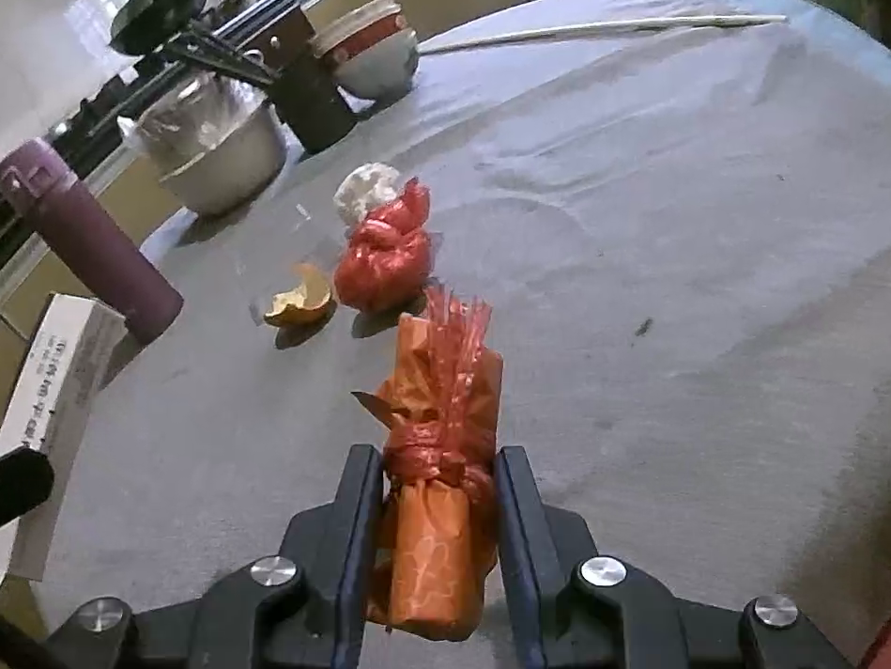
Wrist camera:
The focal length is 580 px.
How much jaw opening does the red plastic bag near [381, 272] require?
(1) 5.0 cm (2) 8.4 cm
1
